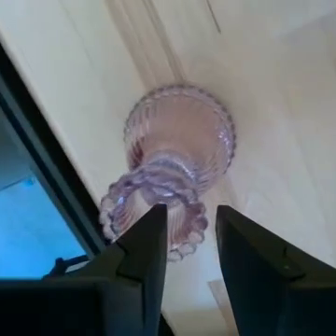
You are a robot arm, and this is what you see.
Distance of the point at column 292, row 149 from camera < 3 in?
no
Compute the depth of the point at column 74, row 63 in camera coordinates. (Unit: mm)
176 mm
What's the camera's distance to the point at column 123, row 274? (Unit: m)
0.060 m
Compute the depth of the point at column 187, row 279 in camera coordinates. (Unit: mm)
230 mm
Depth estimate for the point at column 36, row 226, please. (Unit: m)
1.269 m
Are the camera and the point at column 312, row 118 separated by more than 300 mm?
no
